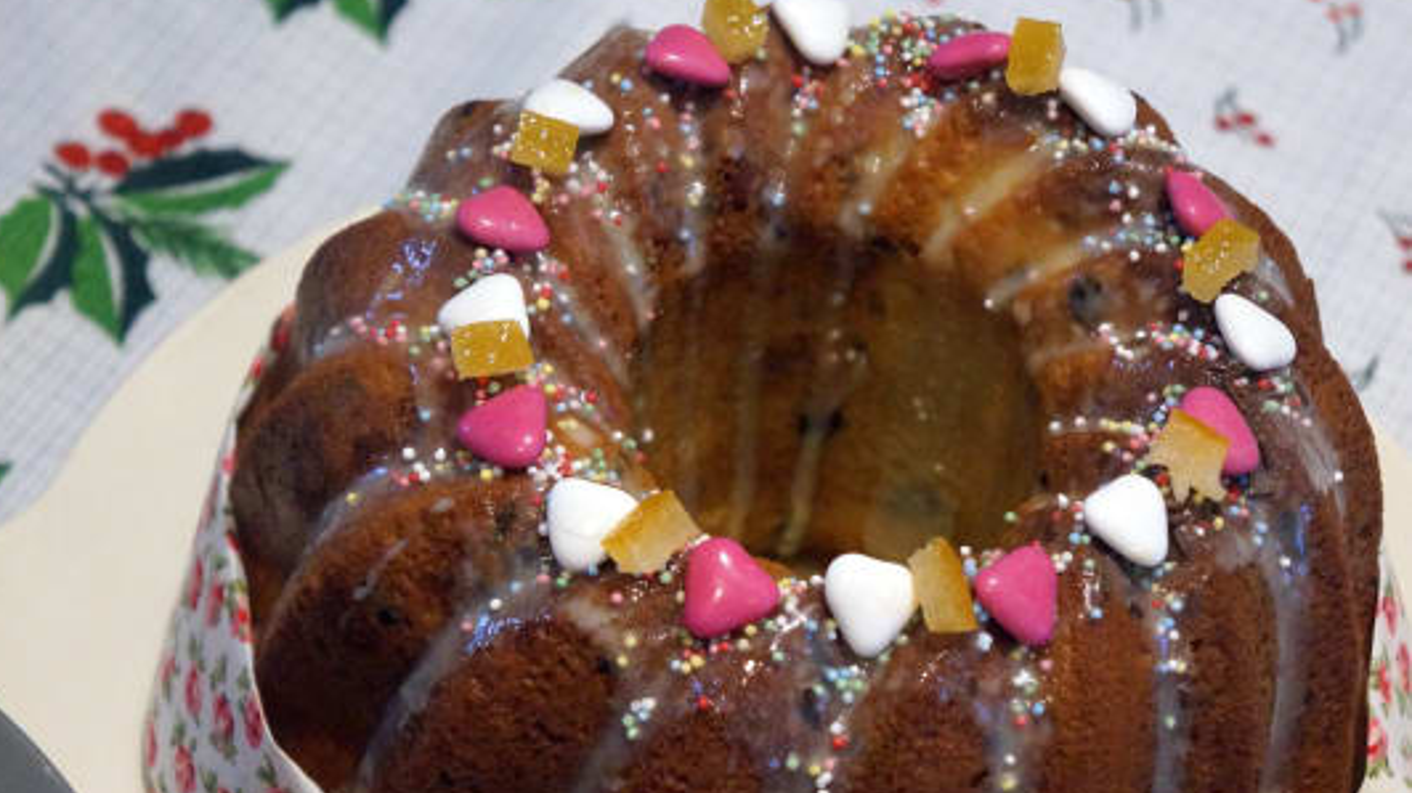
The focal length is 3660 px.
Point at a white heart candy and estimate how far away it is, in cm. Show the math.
Location: (869, 600)
Edges: (855, 555), (882, 651)
Size in pixels = sqrt((882 - 855)^2 + (651 - 555)^2) = 100 px
True size ≈ 1.9 cm
Depth = focal length * true size / size in pixels = 3660 * 1.9 / 100 = 69.5 cm
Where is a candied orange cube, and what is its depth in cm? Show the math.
Location: (651, 534)
Edges: (614, 558), (686, 510)
Size in pixels = sqrt((686 - 614)^2 + (558 - 510)^2) = 87 px
True size ≈ 1.6 cm
Depth = focal length * true size / size in pixels = 3660 * 1.6 / 87 = 67.3 cm
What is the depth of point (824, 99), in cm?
77.0
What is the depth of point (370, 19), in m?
0.987
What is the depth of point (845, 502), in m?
0.828
